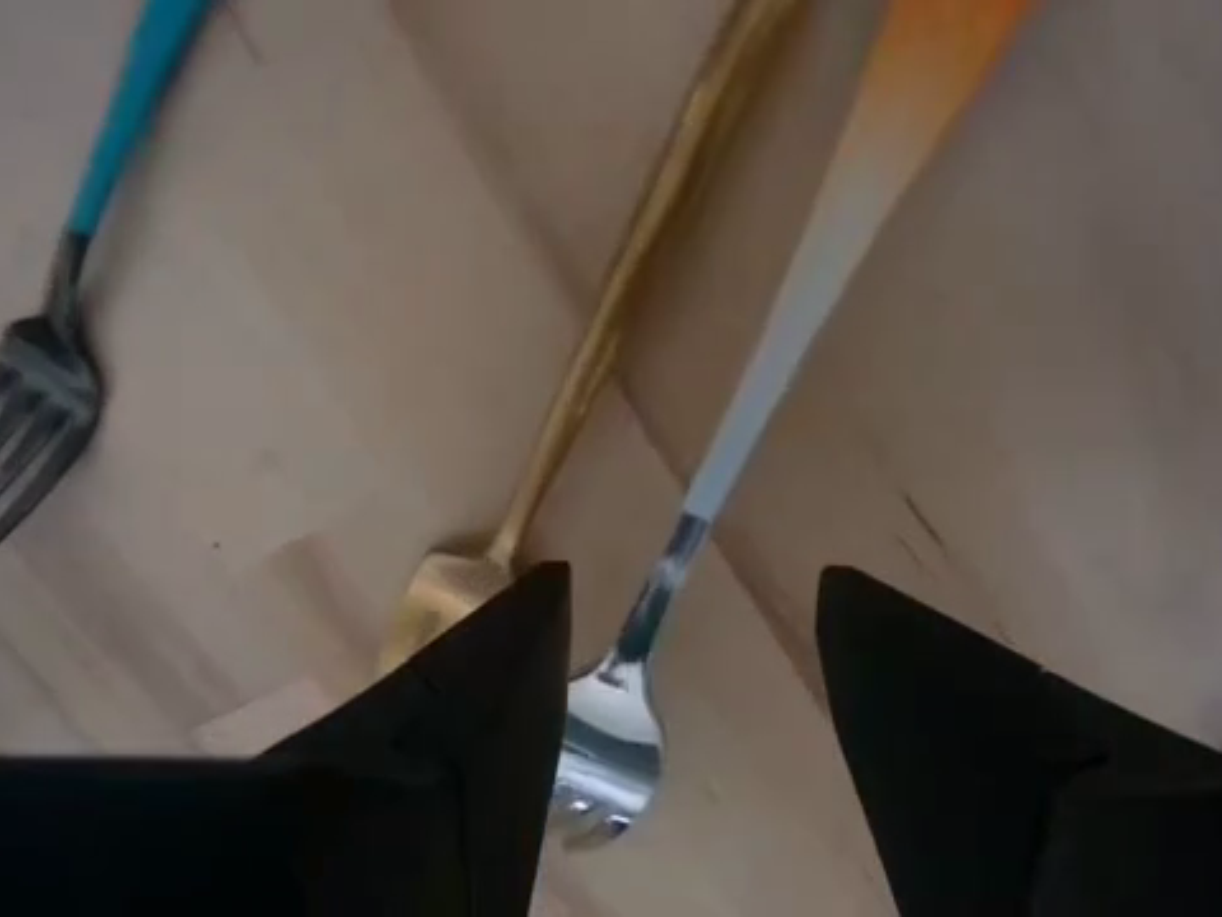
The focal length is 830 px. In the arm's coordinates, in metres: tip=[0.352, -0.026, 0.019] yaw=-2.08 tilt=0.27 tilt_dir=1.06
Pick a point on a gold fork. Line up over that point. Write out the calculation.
Gold fork: pixel (617, 304)
Spot straight below the gripper: (743, 523)
Gap right in the image ≈ -0.020 m
Gap up in the image ≈ 0.036 m
Image right, in the arm's axes = (cos(yaw), sin(yaw)) = (cos(-2.08), sin(-2.08)) = (-0.487, -0.873)
Image up, in the arm's axes = (-sin(yaw), cos(yaw)) = (0.873, -0.487)
Move = gap right × image right + gap up × image up = -0.020 × (-0.487, -0.873) + 0.036 × (0.873, -0.487) = (0.041, 0.000) m
Goal = tip + move = (0.352, -0.026) + (0.041, 0.000) = (0.393, -0.026) m
Length of the move = √(0.041² + 0.000²) = 0.041 m
Lined up before moving (within 0.02 m)? 0.041 ≥ 0.02, so no
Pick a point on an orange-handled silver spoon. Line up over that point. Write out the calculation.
Orange-handled silver spoon: pixel (795, 332)
Spot straight below the gripper: (743, 523)
Gap right in the image ≈ 0.008 m
Gap up in the image ≈ 0.033 m
Image right, in the arm's axes = (cos(yaw), sin(yaw)) = (cos(-2.08), sin(-2.08)) = (-0.487, -0.873)
Image up, in the arm's axes = (-sin(yaw), cos(yaw)) = (0.873, -0.487)
Move = gap right × image right + gap up × image up = 0.008 × (-0.487, -0.873) + 0.033 × (0.873, -0.487) = (0.025, -0.023) m
Goal = tip + move = (0.352, -0.026) + (0.025, -0.023) = (0.377, -0.049) m
Length of the move = √(0.025² + (-0.023)²) = 0.034 m
Lined up before moving (within 0.02 m)? 0.034 ≥ 0.02, so no
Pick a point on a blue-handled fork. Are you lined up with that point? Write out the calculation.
Blue-handled fork: pixel (34, 383)
Spot straight below the gripper: (743, 523)
Gap right in the image ≈ -0.132 m
Gap up in the image ≈ 0.019 m
Image right, in the arm's axes = (cos(yaw), sin(yaw)) = (cos(-2.08), sin(-2.08)) = (-0.487, -0.873)
Image up, in the arm's axes = (-sin(yaw), cos(yaw)) = (0.873, -0.487)
Move = gap right × image right + gap up × image up = -0.132 × (-0.487, -0.873) + 0.019 × (0.873, -0.487) = (0.081, 0.106) m
Goal = tip + move = (0.352, -0.026) + (0.081, 0.106) = (0.433, 0.080) m
Length of the move = √(0.081² + 0.106²) = 0.133 m
Lined up (within 0.02 m)? 0.133 ≥ 0.02, so no
